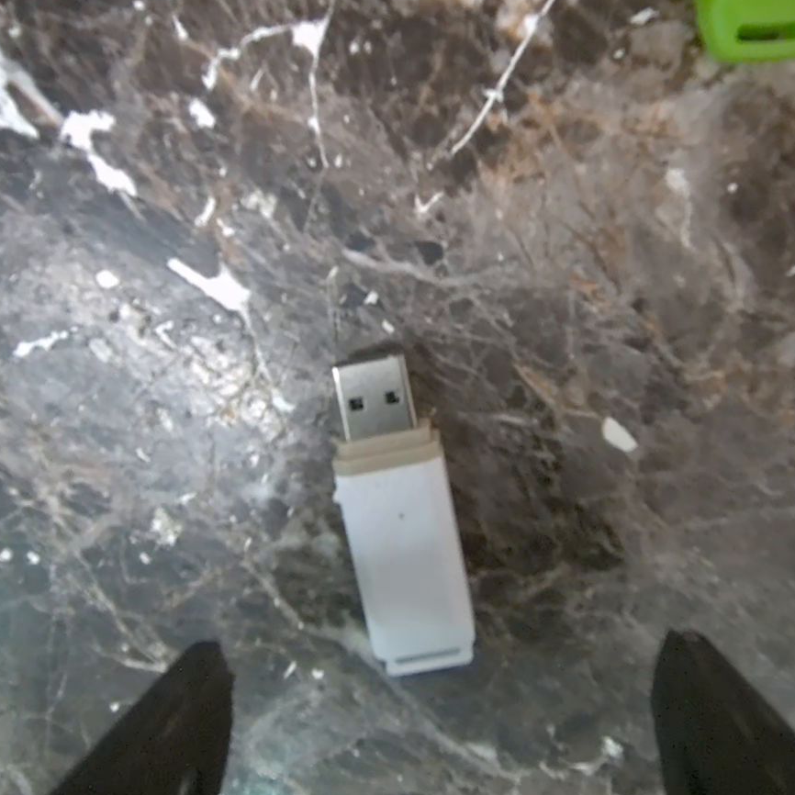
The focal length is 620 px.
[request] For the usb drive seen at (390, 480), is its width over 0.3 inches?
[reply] yes
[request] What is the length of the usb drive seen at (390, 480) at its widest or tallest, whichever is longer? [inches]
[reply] 2.1 inches
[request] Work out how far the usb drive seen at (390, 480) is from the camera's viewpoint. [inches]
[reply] 4.0 inches
